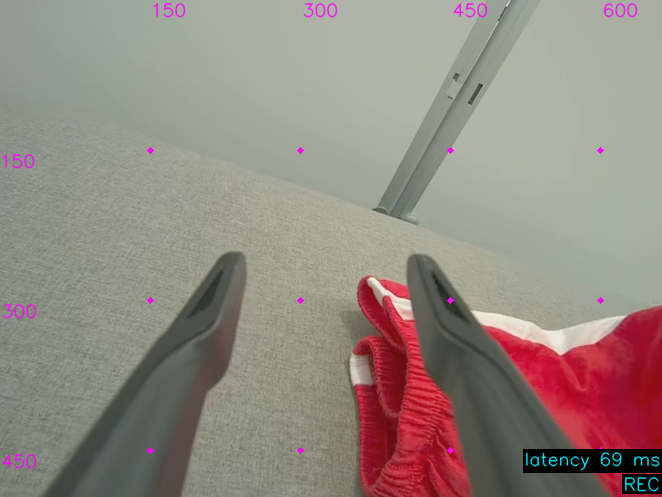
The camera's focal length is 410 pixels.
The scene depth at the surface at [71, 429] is 16.3 cm.
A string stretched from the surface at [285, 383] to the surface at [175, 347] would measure 15.8 cm.
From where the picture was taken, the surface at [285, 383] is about 22.1 cm away.
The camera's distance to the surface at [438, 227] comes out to 81.8 cm.
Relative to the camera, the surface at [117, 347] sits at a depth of 19.8 cm.
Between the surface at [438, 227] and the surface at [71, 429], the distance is 74.2 cm.
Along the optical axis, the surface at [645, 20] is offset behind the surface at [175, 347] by 54.5 cm.
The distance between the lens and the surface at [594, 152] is 74.0 cm.
